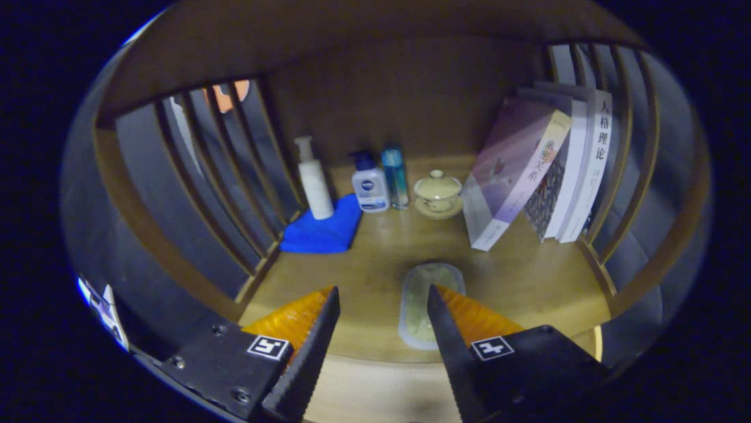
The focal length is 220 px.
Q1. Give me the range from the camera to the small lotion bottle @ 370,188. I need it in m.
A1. 0.391m

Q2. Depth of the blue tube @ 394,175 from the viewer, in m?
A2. 0.381m

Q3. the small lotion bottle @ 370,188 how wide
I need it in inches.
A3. 2.4in

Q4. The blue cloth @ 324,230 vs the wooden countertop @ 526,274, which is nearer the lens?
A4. the wooden countertop

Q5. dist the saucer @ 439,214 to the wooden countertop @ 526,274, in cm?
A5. 18.7cm

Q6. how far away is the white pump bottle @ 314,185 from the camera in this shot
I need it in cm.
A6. 39.1cm

